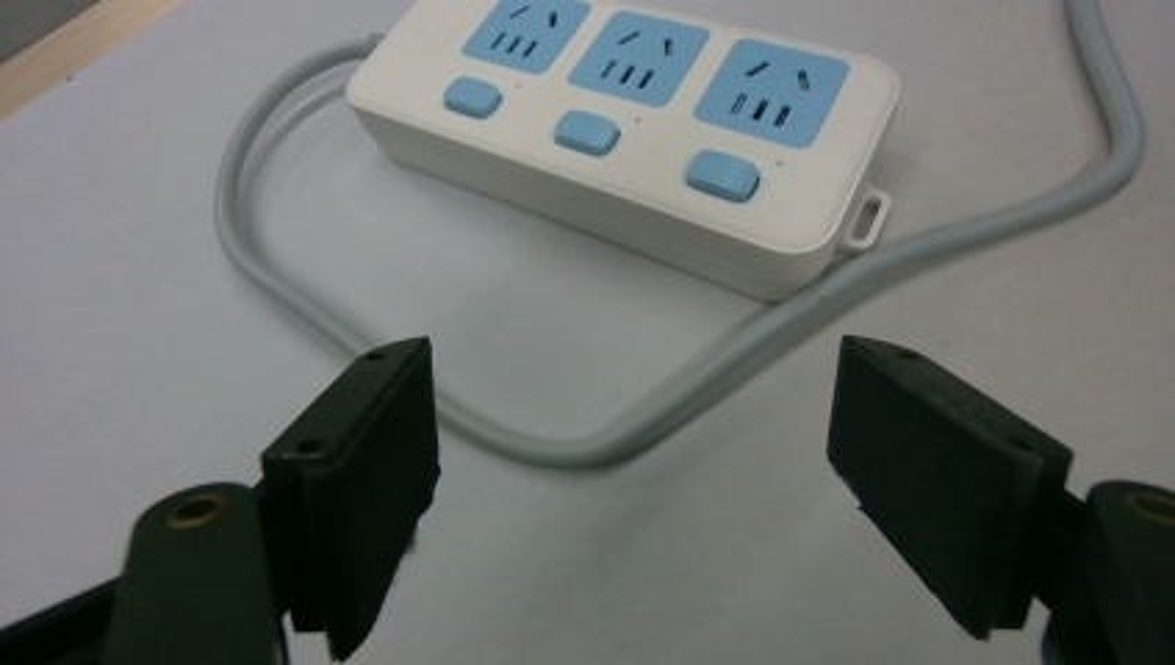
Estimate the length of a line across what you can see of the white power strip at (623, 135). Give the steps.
Real size ≈ 17.1 cm
Edge pixels: (354, 75), (879, 192)
Size in the image = √((879 - 354)² + (192 - 75)²) = 538 px
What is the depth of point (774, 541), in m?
0.145
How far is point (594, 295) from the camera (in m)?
0.183
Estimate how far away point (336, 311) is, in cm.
19.8
